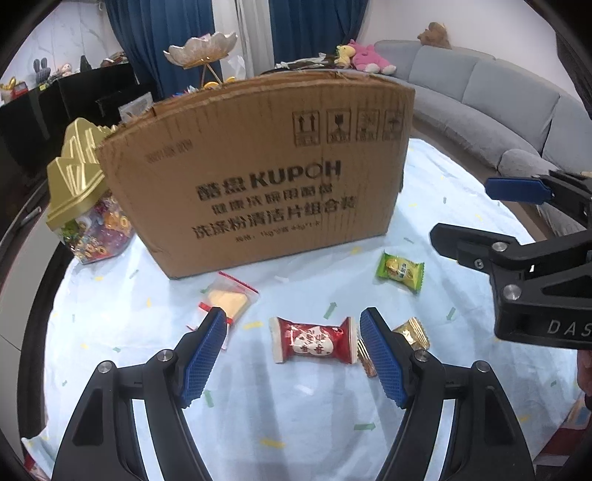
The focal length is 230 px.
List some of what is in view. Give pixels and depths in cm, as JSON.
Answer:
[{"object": "open cardboard box", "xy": [259, 174], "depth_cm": 14.6}, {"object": "gold packet", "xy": [412, 333], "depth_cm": 15.0}, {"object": "light blue tablecloth", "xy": [296, 407], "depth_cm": 13.0}, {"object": "green packet", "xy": [400, 272], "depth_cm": 18.1}, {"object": "yellow snack", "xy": [228, 299], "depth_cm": 18.1}, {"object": "red snack packet", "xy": [314, 339], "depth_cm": 14.6}]

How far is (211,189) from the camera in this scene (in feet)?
0.477

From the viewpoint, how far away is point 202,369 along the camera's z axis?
0.079m

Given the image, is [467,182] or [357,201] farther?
[467,182]

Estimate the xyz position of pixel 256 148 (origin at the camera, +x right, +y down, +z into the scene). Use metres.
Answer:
(-0.023, -0.064, 0.132)

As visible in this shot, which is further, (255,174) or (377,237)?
(377,237)

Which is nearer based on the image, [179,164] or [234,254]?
[179,164]

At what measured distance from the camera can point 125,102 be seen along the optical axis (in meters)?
1.168

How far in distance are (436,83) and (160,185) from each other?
6.599 ft

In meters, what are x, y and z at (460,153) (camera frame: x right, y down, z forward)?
(0.747, -0.437, 0.742)

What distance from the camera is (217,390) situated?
0.457 ft

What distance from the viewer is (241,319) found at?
7.01 inches

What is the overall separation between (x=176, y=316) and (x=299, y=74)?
289mm

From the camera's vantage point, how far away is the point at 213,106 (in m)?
0.105

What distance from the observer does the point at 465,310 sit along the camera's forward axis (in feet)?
0.519

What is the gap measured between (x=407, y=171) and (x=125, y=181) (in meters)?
0.362

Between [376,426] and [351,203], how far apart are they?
0.173m

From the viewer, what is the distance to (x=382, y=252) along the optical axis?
0.692 feet
